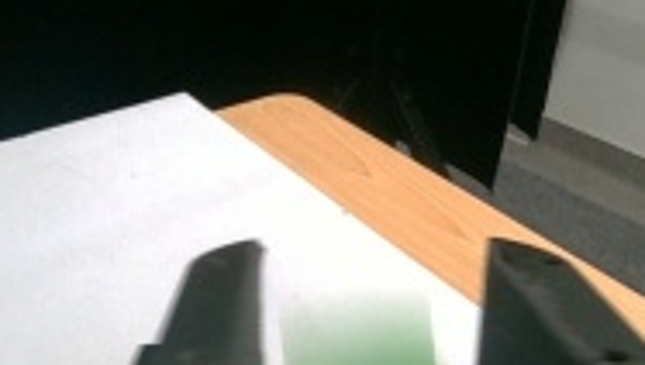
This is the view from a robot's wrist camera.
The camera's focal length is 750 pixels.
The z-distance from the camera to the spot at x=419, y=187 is 0.487 metres.
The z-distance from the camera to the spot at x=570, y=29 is 1.702 metres.
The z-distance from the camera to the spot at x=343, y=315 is 0.352 metres.
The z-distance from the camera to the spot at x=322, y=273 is 0.379 metres.
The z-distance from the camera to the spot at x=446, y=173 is 1.483 metres.
